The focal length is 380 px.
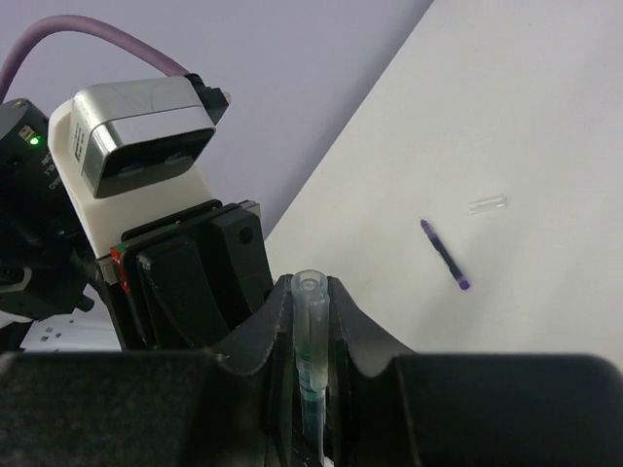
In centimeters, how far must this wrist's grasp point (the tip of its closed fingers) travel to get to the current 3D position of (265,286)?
3.5

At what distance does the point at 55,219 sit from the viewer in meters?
0.188

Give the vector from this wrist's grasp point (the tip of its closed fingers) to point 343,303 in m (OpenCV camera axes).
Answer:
(0.010, 0.000, -0.036)

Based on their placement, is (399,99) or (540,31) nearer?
(540,31)

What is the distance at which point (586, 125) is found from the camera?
0.396 metres

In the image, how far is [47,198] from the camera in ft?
0.594

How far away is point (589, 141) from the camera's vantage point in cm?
38.4

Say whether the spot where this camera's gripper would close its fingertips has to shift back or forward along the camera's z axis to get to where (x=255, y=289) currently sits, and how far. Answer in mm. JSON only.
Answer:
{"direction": "forward", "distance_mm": 23}

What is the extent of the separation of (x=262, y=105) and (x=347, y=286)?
0.369m

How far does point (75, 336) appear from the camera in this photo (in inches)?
16.12

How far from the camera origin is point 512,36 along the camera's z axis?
54.1 cm

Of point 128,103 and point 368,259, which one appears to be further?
point 368,259

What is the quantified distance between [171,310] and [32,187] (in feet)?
0.318

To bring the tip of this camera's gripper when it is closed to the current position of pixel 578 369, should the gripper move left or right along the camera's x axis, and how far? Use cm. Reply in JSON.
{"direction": "right", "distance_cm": 2.5}

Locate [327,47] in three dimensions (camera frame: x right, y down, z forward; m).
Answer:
(0.023, -0.355, 0.707)

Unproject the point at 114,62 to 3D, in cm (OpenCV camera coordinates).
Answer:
(-29.1, -25.3, 54.6)

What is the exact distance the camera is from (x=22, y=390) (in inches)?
1.28

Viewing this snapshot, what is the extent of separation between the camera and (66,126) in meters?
0.131

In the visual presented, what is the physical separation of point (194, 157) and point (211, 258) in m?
0.044

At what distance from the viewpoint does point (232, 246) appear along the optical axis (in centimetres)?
16.4

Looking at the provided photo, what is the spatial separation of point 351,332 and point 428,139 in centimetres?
51.4

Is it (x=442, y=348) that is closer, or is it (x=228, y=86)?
(x=442, y=348)

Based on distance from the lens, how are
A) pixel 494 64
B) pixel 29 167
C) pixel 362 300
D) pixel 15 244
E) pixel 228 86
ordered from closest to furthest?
pixel 29 167 < pixel 15 244 < pixel 362 300 < pixel 494 64 < pixel 228 86

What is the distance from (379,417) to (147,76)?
64.6 cm

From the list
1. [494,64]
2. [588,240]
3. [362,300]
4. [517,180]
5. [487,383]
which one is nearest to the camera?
[487,383]

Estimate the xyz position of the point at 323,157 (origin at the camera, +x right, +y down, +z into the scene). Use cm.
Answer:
(1.6, -15.4, 72.7)

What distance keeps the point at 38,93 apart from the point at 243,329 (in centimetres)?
59.6
